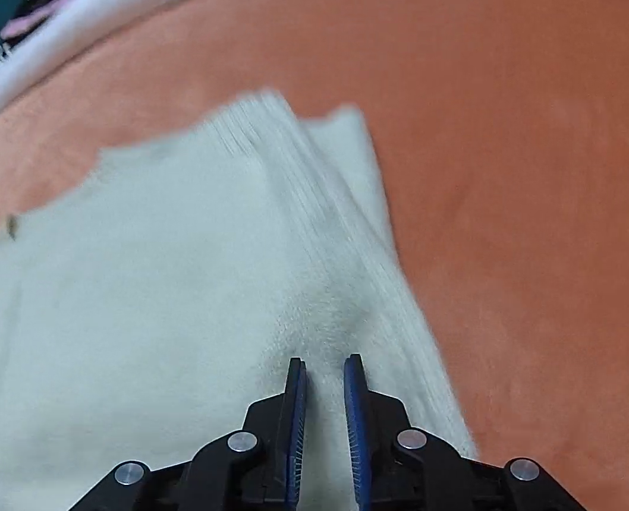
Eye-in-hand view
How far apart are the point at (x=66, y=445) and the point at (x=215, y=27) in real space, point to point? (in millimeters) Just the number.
493

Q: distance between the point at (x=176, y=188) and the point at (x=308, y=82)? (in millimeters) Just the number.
134

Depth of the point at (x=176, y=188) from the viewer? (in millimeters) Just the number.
200

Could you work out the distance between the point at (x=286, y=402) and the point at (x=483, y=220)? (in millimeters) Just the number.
120

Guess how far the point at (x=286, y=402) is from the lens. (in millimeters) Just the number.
98

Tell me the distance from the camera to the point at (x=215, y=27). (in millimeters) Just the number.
419

